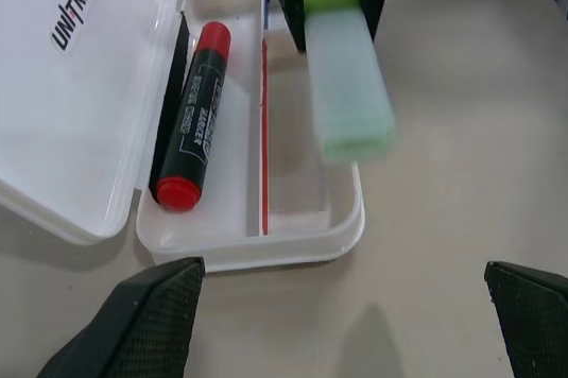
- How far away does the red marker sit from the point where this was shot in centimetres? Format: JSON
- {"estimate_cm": 18}
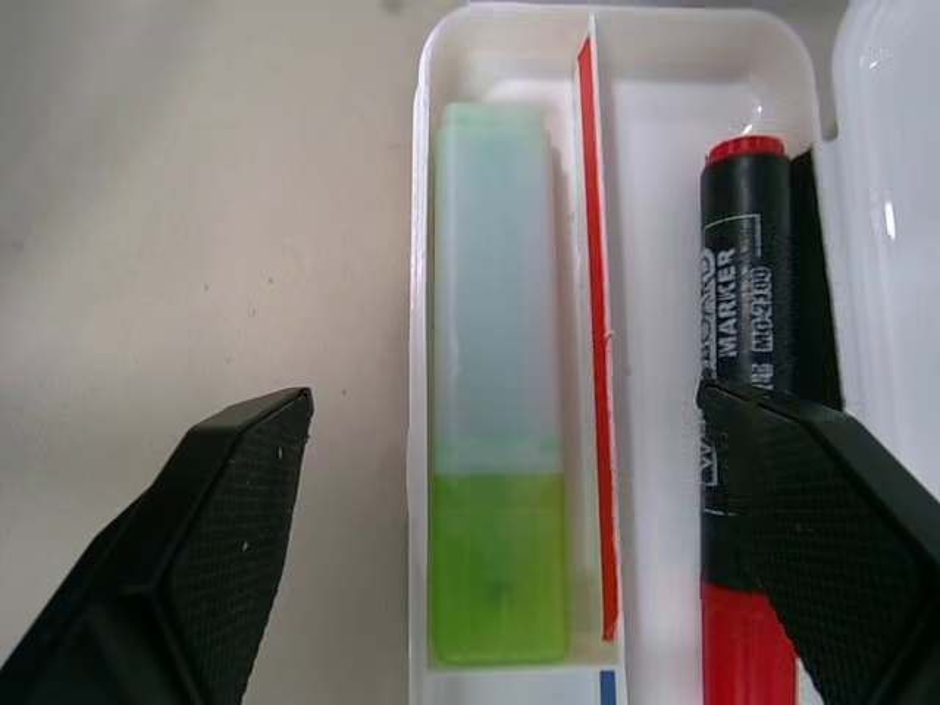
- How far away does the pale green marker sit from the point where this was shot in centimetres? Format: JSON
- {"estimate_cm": 12}
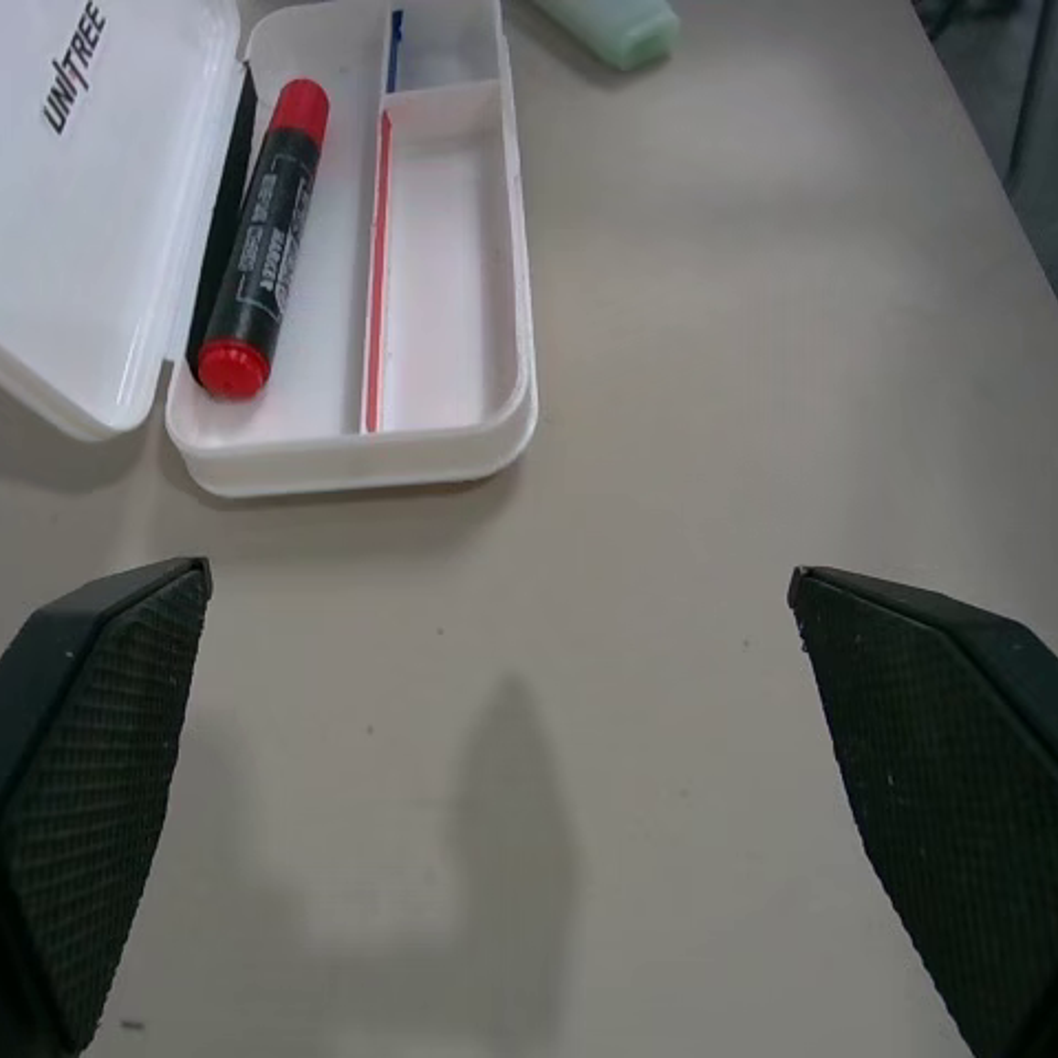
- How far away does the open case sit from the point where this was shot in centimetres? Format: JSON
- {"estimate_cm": 19}
